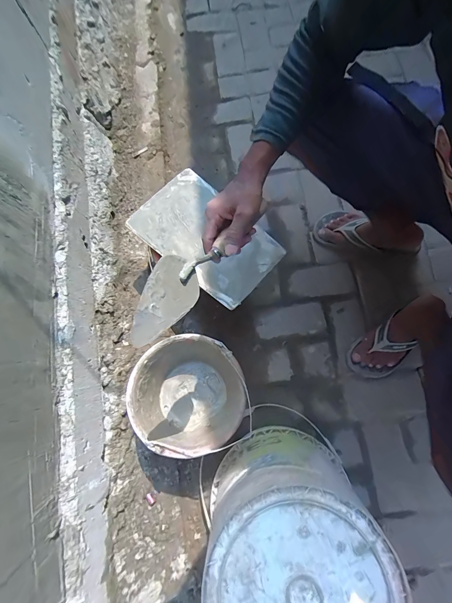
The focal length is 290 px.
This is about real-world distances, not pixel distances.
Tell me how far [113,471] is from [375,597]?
1.787ft

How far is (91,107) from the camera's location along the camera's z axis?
2.939ft

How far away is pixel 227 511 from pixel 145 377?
12.81 inches

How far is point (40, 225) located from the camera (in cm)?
60.7

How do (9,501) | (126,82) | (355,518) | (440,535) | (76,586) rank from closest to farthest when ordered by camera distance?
(355,518) < (9,501) < (76,586) < (440,535) < (126,82)

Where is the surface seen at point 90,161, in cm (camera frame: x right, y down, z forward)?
(-38.2, -39.7, 82.2)

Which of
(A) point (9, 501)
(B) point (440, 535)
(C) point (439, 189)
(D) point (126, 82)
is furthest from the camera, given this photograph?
(D) point (126, 82)

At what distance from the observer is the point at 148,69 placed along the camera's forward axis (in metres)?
1.012

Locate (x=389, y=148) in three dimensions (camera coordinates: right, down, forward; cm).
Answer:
(33.0, -31.0, 57.5)

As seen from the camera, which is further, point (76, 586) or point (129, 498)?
point (129, 498)

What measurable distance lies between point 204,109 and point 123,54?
461mm

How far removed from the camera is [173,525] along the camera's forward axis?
2.236 ft

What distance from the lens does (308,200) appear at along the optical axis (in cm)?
86.9

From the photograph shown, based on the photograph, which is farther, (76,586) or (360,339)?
(360,339)

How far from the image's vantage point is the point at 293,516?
0.387 meters

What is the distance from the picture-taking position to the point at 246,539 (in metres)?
0.385

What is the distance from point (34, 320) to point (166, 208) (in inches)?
14.54

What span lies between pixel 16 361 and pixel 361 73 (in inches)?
28.70

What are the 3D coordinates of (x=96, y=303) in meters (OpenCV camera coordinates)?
(-0.327, 0.005, 0.742)

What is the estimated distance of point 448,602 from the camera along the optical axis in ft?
2.058

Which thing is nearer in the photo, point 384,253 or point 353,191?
point 353,191

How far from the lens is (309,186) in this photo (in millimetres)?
876

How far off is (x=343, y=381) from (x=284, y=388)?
0.159m
